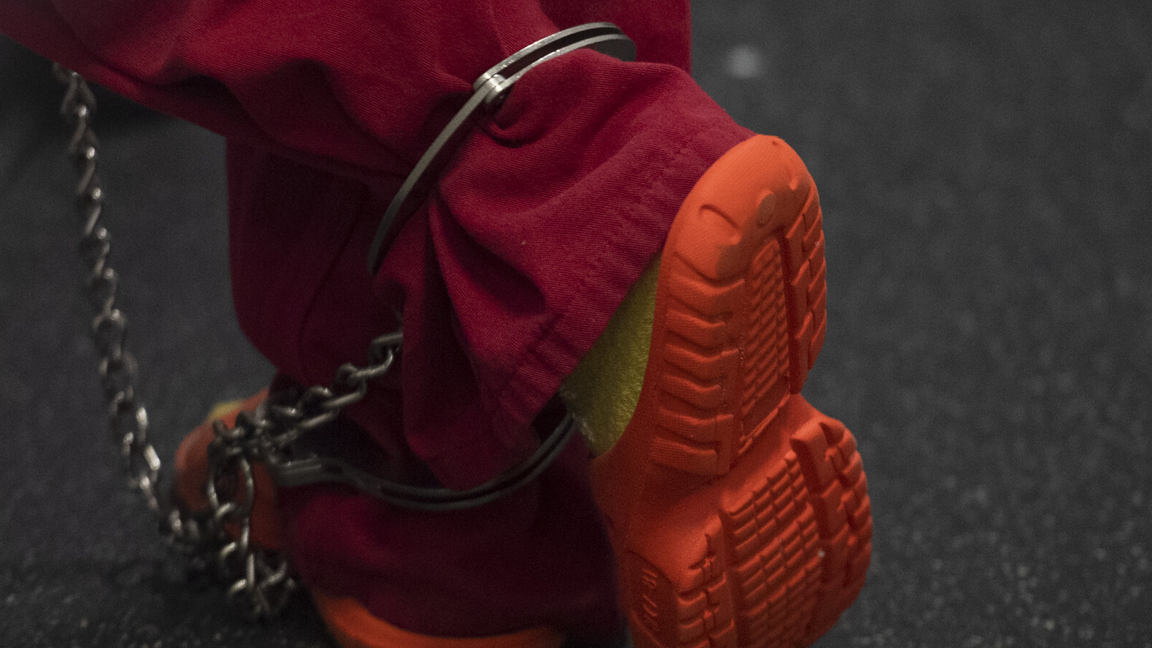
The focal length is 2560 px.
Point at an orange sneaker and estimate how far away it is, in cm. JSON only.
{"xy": [733, 445], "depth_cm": 110.5}
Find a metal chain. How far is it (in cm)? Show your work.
Pixel: (231, 443)
Endpoints: (52, 69), (285, 600)
Span in the image = sqrt((285 - 52)**2 + (600 - 69)**2) = 580 px
True span ~ 28.8 cm
Depth = focal length * true span / span in the image = 2560 * 28.8 / 580 = 127.1 cm
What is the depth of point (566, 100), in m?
1.07
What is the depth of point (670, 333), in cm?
106.0
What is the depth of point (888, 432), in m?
1.44
